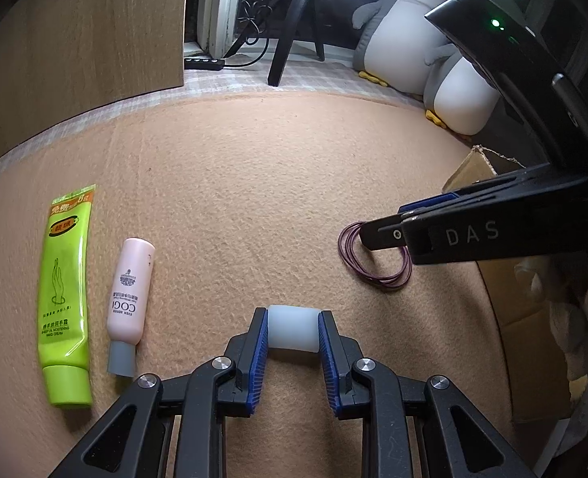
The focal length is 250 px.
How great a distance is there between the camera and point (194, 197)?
16.2 cm

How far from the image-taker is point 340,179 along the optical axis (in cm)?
19.9

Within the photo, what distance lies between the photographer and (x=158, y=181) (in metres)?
0.163

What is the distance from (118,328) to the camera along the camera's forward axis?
0.299ft

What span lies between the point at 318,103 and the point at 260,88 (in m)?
0.074

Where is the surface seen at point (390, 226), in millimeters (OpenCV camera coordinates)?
(56, -8, 137)

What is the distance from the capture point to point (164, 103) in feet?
0.724

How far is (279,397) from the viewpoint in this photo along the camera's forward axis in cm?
10.9

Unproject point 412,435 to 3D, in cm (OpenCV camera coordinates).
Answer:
(6.2, 10.0, 8.7)

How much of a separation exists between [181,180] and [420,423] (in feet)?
0.645

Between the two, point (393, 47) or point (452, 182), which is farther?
point (393, 47)

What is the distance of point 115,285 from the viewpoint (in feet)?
0.330

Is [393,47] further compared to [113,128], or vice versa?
[393,47]

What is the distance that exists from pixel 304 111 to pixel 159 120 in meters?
0.155

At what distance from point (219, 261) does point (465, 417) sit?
0.461ft

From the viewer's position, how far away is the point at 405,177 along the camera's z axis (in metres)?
0.224

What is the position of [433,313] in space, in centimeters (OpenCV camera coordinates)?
(9.9, 5.2, 15.1)

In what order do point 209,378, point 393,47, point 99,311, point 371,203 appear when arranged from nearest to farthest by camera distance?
point 209,378 < point 99,311 < point 371,203 < point 393,47

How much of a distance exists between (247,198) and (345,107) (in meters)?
0.199

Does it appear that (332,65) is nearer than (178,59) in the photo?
No

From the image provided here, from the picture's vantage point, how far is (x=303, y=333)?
0.374ft

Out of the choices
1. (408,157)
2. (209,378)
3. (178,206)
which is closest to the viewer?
(209,378)

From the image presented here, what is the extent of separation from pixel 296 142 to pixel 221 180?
0.081 metres
